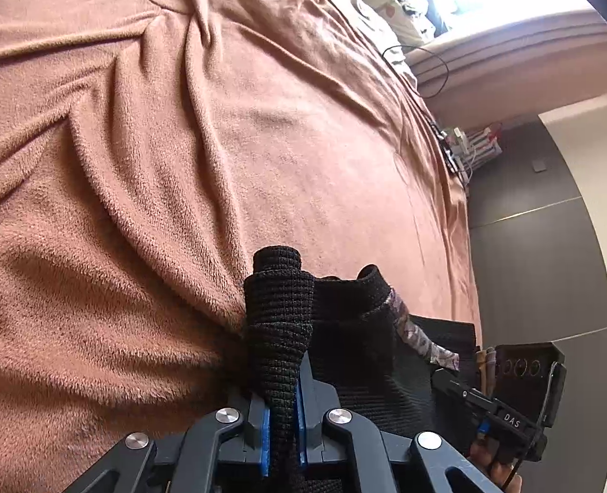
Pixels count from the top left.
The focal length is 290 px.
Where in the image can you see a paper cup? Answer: Not in frame
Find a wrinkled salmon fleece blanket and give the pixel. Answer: (135, 167)
